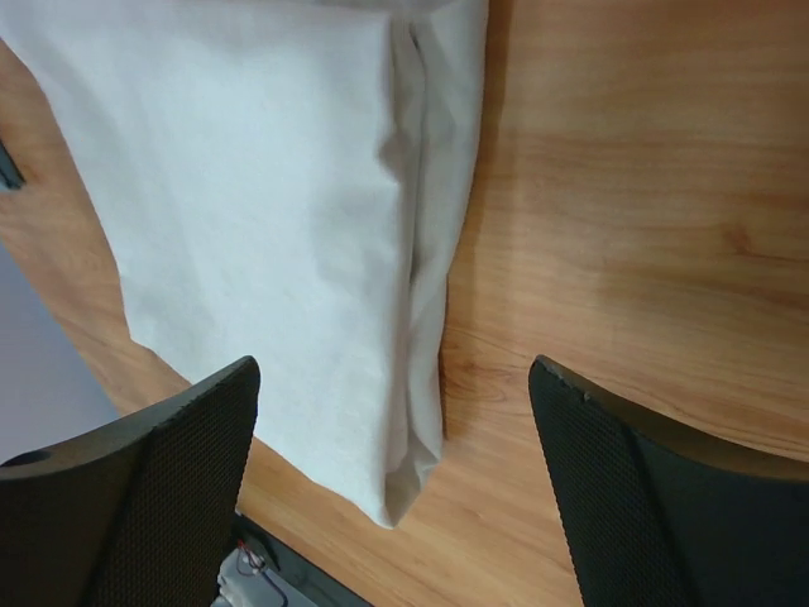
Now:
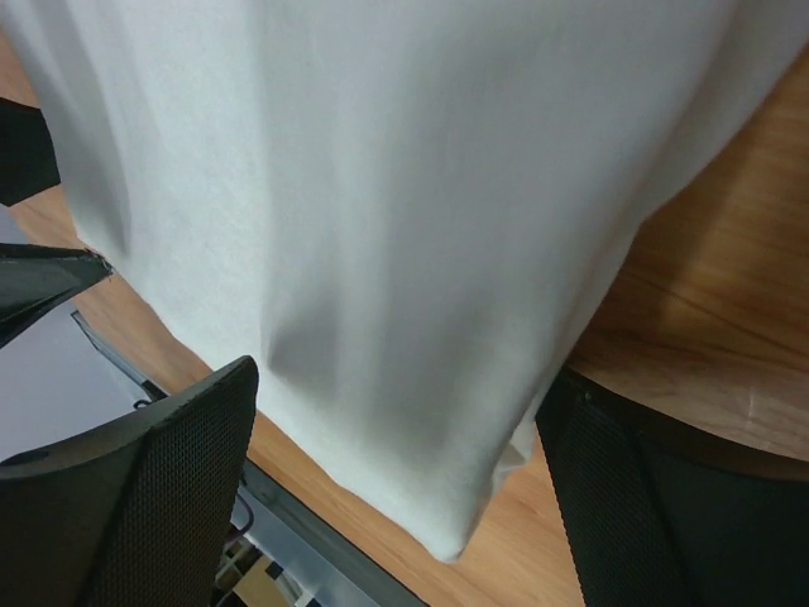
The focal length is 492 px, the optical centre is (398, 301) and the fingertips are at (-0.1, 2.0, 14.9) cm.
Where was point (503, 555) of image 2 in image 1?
[471, 566]
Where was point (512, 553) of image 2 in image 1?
[476, 561]
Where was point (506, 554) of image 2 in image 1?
[472, 564]
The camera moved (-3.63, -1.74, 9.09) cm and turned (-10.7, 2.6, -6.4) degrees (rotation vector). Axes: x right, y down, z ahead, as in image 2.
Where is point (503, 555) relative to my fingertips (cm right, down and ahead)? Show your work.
Match in image 1: (471, 566)
Lens distortion: small
Corrected for the turn = (471, 566) rotated by (10.7, -2.6, 6.4) degrees = (421, 461)
Parallax in y = 461 − 555 = -94 px
Pixels from centre = 461 − 301 = 160 px
Depth = (focal length × move down − pixels from centre × move ahead) ÷ parallax = (492 × (-1.74) − 160 × 9.09) ÷ (-94) = (-856.08 − 1454.4) ÷ (-94) = -2310.48 ÷ (-94) = 24.6 cm
Right of the camera ≈ 5.3 cm
Down from the camera ≈ 12.9 cm
Offset = (right, down, depth) − fingertips = (5.3, 12.9, 24.6) − (-0.1, 2.0, 14.9) = (5.4, 10.9, 9.7) cm
Is that point where the fingertips would close? no
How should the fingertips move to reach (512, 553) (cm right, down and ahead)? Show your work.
Match in image 1: (476, 561)
Lens distortion: small
Corrected for the turn = (476, 561) rotated by (10.7, -2.6, 6.4) degrees = (426, 457)
Parallax in y = 457 − 553 = -96 px
Pixels from centre = 457 − 301 = 156 px
Depth = (focal length × move down − pixels from centre × move ahead) ÷ parallax = (492 × (-1.74) − 156 × 9.09) ÷ (-96) = (-856.08 − 1418.04) ÷ (-96) = -2274.12 ÷ (-96) = 23.7 cm
Right of the camera = (x − centre x) × depth ÷ focal length = (512 − 398) × 23.7 ÷ 492 = 5.5 cm
Down from the camera = (y − centre y) × depth ÷ focal length = (553 − 301) × 23.7 ÷ 492 = 12.1 cm
Offset = (right, down, depth) − fingertips = (5.5, 12.1, 23.7) − (-0.1, 2.0, 14.9) = (5.6, 10.1, 8.8) cm
Is that point where the fingertips would close? no
